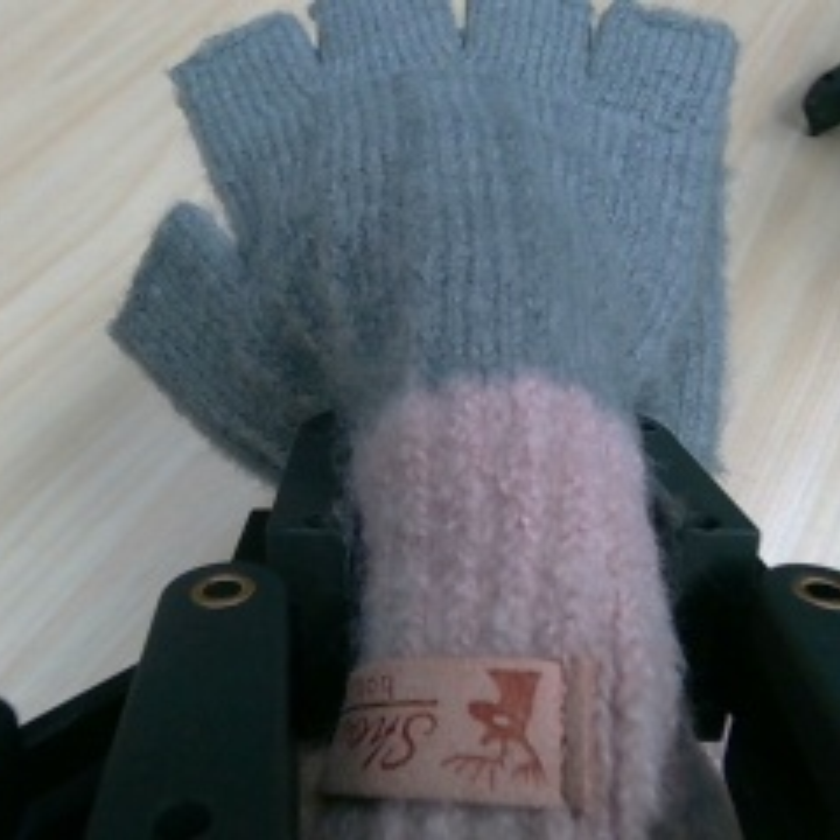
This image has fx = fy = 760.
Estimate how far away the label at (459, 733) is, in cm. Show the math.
True size ≈ 2.1 cm
Edges: (337, 733), (565, 733)
Apparent size = 565 - 337 = 228 px
Distance from the camera = focal length · true size / apparent size = 760 · 2.1 / 228 = 7.0 cm
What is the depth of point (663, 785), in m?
0.065
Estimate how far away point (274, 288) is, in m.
0.116
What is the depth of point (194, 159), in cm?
25.8
